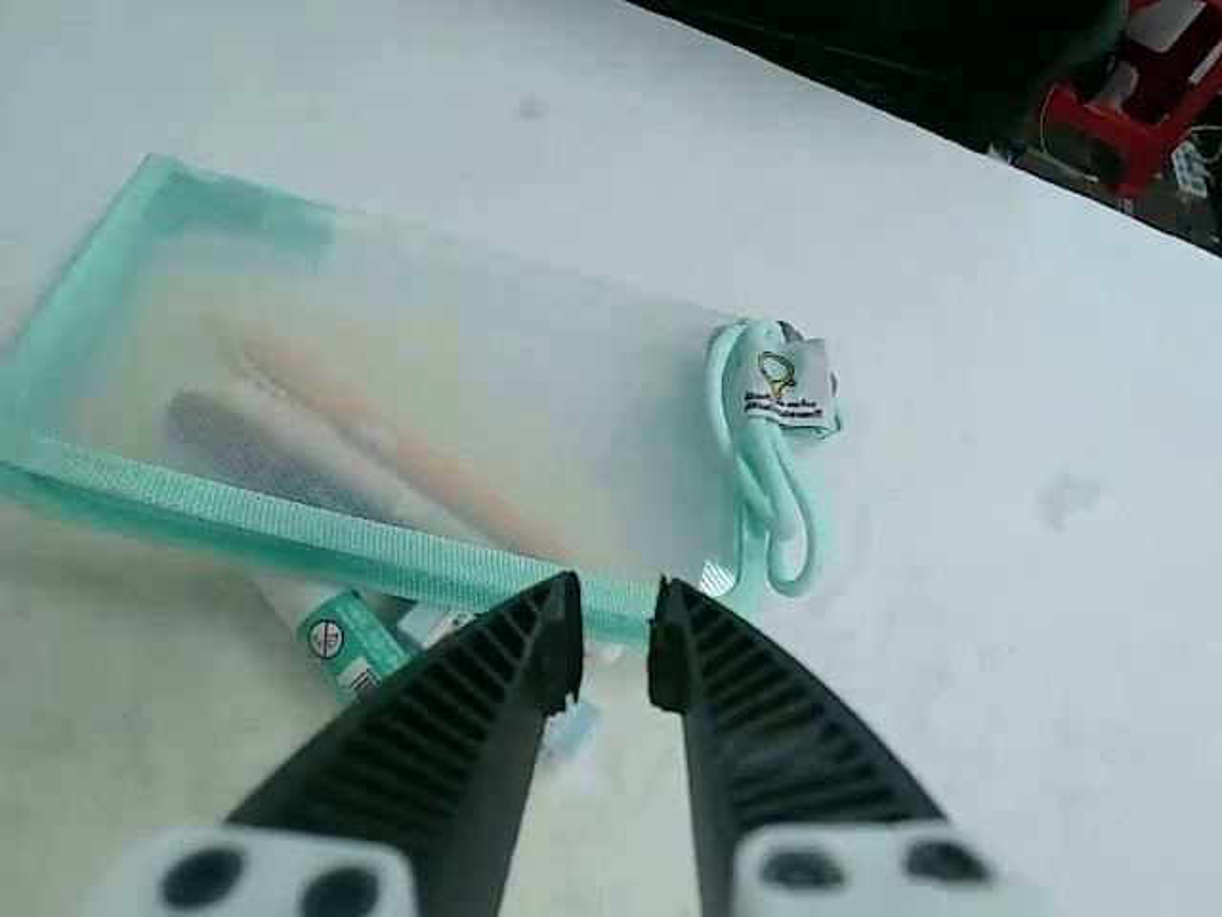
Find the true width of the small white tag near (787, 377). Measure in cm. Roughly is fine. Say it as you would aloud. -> Three centimetres
